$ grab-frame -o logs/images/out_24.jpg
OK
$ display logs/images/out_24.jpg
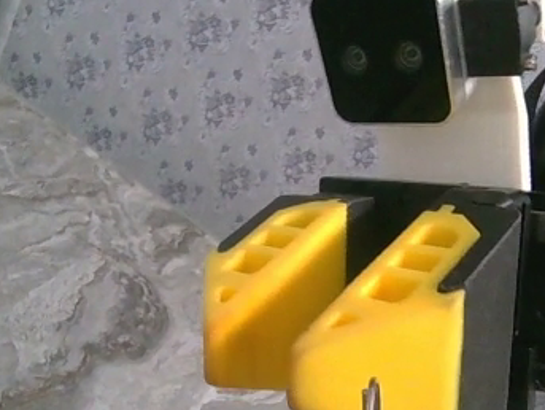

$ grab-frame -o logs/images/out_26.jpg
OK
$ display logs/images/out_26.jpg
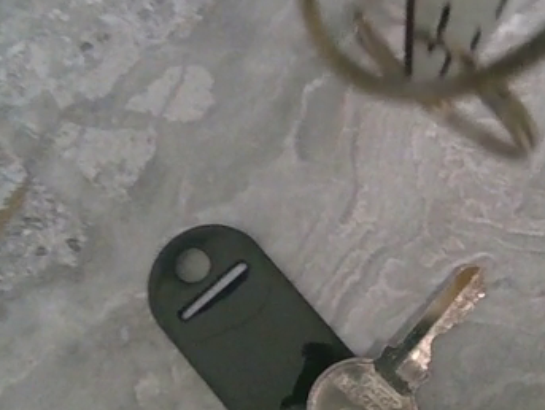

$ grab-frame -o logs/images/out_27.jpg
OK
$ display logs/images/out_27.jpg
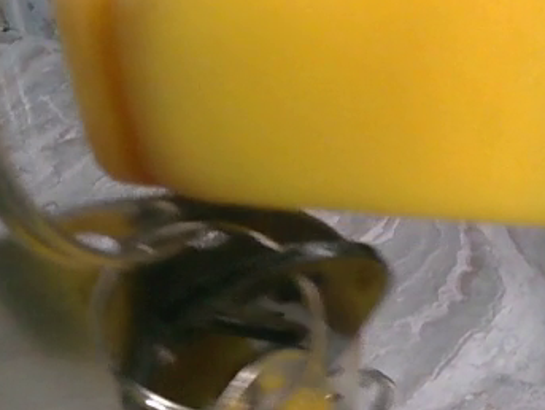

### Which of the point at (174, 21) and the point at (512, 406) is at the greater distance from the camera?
point at (512, 406)

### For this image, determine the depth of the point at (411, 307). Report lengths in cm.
44.6

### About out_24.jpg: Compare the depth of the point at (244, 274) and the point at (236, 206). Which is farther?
point at (236, 206)

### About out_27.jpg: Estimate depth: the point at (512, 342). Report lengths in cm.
42.1

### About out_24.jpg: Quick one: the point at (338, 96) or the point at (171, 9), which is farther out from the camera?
point at (171, 9)

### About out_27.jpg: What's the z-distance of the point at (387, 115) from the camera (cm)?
4.3

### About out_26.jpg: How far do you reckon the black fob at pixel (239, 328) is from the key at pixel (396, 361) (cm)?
2.8

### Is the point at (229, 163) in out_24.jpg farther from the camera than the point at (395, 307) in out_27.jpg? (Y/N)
Y

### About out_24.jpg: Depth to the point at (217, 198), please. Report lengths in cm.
78.9

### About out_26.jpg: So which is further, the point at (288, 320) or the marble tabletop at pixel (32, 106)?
marble tabletop at pixel (32, 106)

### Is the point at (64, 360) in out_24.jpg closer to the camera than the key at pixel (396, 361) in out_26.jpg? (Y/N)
N

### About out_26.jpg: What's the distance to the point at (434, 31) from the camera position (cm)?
11.2

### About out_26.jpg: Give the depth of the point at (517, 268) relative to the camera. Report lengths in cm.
10.1

